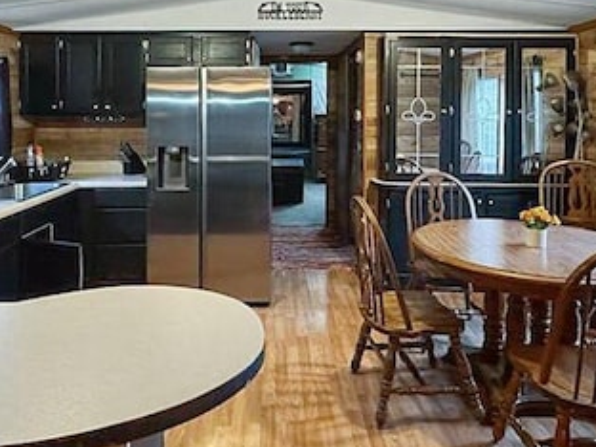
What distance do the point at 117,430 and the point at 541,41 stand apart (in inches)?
201

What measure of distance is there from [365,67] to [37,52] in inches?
103

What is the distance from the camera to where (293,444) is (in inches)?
117

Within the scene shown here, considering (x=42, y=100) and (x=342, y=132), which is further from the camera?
(x=342, y=132)

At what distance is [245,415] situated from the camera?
10.6ft

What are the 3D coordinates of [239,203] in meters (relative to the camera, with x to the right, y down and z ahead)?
(-0.41, -0.15, 4.94)

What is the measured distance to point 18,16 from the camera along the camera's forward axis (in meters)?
4.91

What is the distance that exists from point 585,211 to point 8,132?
4.17 m

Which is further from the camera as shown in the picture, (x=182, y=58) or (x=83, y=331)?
(x=182, y=58)

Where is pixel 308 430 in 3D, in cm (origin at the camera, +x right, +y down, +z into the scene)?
(4, 87, 309)

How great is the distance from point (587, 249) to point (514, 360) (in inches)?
30.8

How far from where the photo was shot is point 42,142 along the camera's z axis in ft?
18.6

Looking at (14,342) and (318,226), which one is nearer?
(14,342)

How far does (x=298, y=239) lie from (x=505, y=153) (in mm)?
2820

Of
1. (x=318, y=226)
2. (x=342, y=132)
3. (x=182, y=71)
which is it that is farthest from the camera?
(x=318, y=226)

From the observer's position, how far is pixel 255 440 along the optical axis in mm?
2999

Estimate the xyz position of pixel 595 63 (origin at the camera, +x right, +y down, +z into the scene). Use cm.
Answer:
(217, -118, 513)

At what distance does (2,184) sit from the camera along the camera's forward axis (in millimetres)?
4850

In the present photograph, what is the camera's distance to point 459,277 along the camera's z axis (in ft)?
9.67

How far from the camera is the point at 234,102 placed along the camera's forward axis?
4.81 meters

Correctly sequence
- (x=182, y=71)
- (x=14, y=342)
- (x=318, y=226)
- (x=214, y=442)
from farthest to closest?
(x=318, y=226), (x=182, y=71), (x=214, y=442), (x=14, y=342)

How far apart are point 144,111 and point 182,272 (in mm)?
1357

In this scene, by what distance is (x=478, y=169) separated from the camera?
543cm
